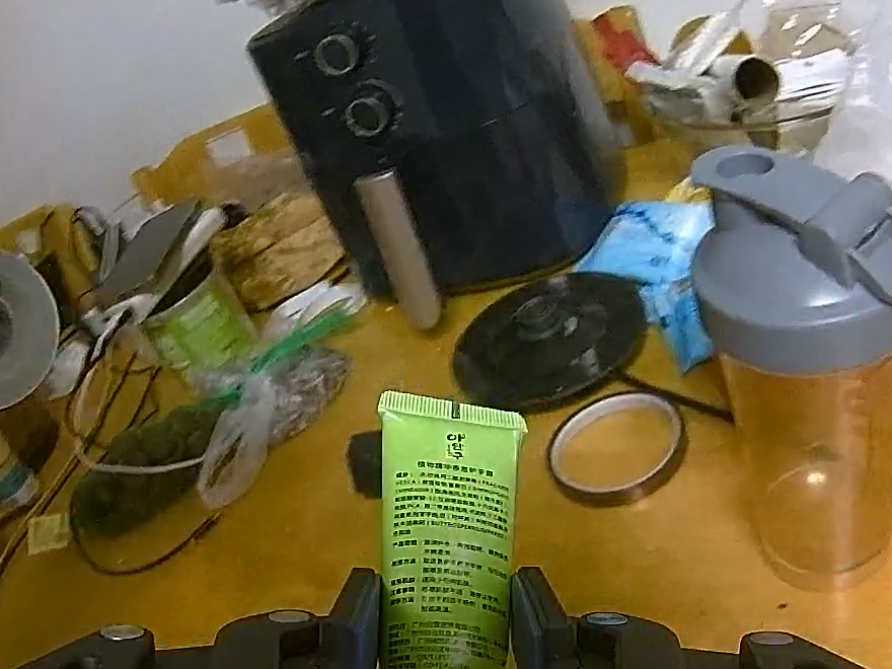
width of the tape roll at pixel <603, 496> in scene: 8.4cm
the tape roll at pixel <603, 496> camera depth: 41.2cm
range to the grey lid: 22.3cm
